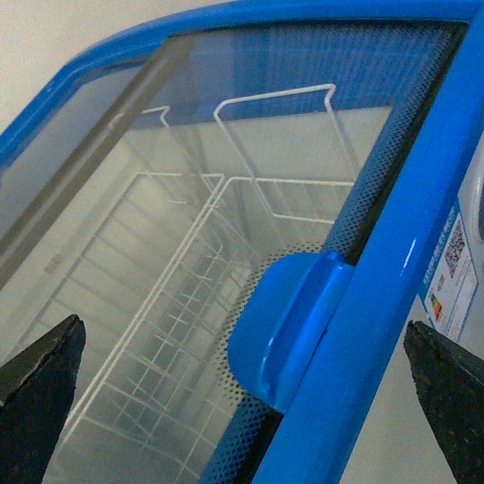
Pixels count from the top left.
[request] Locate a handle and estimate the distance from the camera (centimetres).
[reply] x=289, y=323, 17.2 cm
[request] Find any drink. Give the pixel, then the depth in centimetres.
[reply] The camera can't see the drink from here.
